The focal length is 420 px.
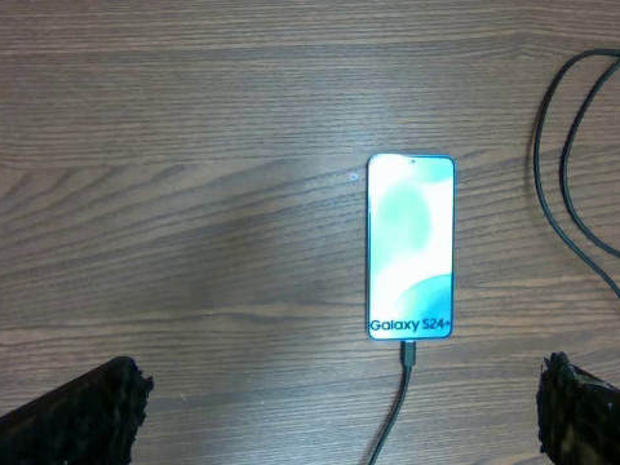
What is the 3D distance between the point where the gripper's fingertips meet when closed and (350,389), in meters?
0.290

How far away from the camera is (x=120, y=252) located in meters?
0.351

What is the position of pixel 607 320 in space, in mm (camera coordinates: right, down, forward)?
(282, 84, 371)

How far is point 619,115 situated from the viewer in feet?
1.190

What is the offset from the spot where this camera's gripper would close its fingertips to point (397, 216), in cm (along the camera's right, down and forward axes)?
(6.6, -4.8, 25.6)

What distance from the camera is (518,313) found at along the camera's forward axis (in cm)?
36.7

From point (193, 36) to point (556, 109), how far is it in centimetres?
32.0

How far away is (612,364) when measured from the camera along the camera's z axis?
0.373m

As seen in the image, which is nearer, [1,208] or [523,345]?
[1,208]

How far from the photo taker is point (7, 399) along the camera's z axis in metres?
0.353

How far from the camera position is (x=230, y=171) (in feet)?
1.154

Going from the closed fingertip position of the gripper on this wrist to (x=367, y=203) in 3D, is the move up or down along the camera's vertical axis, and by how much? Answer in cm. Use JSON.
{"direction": "up", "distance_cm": 5.8}

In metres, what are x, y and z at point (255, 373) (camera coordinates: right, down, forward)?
(-0.046, 0.120, 0.361)

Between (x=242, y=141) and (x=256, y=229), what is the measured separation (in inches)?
2.88

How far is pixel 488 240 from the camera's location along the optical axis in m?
0.363

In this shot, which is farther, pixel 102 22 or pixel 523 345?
pixel 523 345

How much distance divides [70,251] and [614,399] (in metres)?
0.371

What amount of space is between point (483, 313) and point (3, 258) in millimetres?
400

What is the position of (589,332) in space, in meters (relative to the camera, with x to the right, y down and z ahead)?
(0.264, 0.095, 0.371)

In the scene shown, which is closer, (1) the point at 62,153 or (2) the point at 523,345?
(1) the point at 62,153

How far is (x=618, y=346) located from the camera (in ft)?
1.223

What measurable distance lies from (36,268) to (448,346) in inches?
13.69

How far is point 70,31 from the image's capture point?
1.125 feet

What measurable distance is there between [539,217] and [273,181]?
0.240 m

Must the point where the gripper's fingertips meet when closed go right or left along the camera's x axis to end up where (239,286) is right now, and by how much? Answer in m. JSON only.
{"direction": "left", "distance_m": 0.065}
